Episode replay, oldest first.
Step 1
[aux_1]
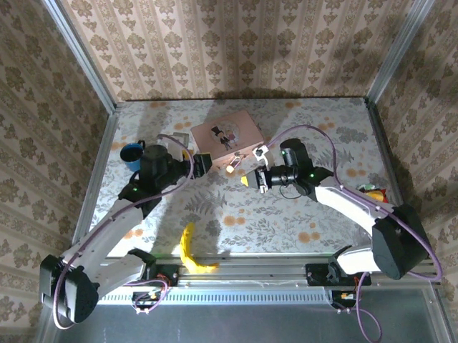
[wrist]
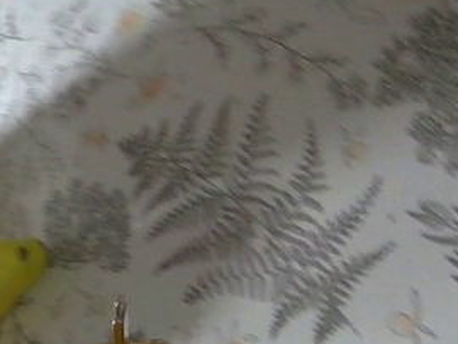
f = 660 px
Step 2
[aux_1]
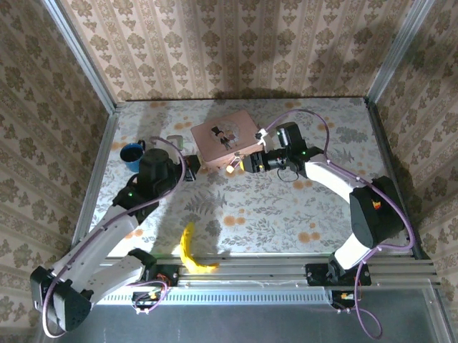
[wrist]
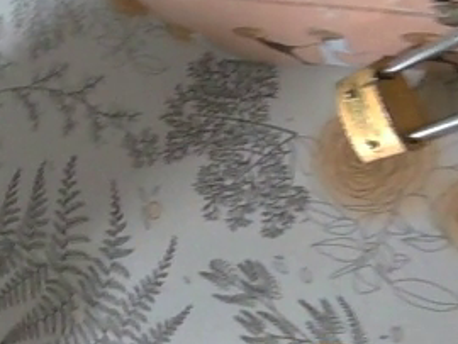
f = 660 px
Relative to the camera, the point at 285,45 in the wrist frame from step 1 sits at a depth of 33.2 centimeters.
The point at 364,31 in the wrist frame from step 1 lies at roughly 31.4 centimeters from the camera.
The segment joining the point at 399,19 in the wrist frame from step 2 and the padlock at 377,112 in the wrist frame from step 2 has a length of 3.4 centimeters.
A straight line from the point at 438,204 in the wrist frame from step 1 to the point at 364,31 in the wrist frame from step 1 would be 9.1 centimeters long.
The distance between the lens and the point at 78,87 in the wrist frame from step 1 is 39.7 centimeters.
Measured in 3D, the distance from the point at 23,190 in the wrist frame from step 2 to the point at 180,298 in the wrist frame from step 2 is 10.9 centimeters.
